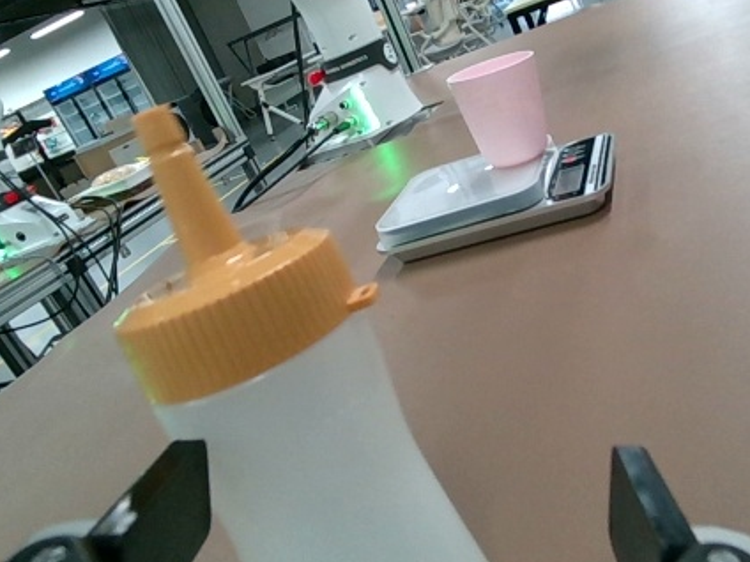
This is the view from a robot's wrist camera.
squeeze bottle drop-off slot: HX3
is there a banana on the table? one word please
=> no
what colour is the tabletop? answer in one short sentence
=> the tabletop is brown.
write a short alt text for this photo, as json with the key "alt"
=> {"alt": "a squeeze bottle between gripper fingers, with a cup on a digital scale on the table behind it"}
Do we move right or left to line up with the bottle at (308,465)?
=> Left
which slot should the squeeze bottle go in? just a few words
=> slot HX3
